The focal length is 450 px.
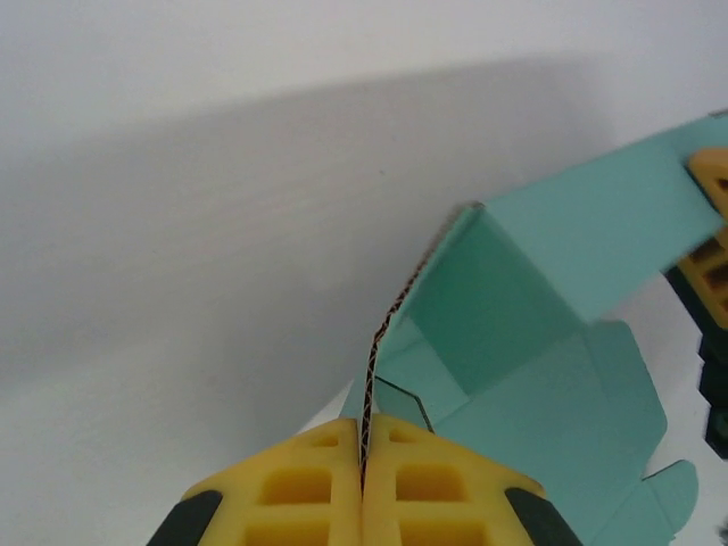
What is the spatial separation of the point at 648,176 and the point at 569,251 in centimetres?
4.9

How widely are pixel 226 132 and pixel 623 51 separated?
0.299 metres

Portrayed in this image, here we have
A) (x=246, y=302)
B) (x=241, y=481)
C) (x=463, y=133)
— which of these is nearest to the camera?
(x=241, y=481)

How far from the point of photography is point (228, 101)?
0.167 meters

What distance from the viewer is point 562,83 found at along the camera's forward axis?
0.900ft

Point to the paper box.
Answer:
[535, 342]

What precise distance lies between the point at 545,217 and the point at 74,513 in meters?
0.160

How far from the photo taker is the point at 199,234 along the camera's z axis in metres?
0.158

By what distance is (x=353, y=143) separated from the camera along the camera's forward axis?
0.194m

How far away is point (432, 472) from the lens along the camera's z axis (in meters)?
0.072

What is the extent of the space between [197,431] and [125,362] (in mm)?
33

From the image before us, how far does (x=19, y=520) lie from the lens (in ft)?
0.413

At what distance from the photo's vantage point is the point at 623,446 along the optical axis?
0.898ft

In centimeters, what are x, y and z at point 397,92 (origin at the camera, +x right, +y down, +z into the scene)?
(1.8, -8.4, 20.8)

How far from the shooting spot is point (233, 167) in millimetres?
166

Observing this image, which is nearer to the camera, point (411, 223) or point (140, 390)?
point (140, 390)

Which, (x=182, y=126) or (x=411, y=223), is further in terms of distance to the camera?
(x=411, y=223)

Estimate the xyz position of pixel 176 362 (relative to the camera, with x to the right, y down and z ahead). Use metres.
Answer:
(-0.062, 0.030, 0.150)
